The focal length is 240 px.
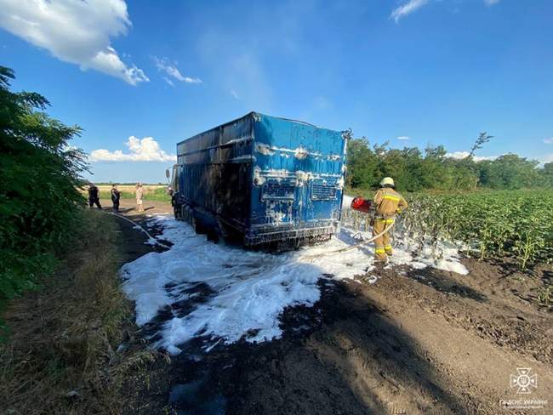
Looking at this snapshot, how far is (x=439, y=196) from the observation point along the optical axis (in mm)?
9945

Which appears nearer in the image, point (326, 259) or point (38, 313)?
point (38, 313)

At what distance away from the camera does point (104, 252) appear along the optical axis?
5383 mm

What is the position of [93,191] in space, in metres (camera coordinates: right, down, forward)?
(-10.50, -0.90, 13.89)

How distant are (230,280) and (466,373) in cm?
356

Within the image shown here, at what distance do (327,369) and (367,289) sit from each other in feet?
6.62

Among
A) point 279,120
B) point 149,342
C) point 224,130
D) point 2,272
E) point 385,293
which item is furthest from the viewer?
point 224,130

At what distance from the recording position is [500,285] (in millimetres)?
4359

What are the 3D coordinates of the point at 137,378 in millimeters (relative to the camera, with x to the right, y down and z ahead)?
(-1235, 1514, 2154)

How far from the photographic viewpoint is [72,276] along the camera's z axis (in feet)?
13.0

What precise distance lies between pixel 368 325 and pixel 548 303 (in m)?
3.10

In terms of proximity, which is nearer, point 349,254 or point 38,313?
point 38,313

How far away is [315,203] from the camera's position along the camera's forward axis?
582 cm

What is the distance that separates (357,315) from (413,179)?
35.4 meters

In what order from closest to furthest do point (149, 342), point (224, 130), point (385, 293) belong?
1. point (149, 342)
2. point (385, 293)
3. point (224, 130)

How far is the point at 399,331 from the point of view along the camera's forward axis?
288 cm

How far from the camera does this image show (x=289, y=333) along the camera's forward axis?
2830mm

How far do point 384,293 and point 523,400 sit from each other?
6.17 ft

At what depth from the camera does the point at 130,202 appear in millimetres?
21047

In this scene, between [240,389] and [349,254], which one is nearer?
[240,389]

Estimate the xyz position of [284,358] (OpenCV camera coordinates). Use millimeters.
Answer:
(81, 1511, 2428)

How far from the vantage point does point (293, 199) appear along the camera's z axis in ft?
17.8

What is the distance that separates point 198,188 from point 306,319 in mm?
6294
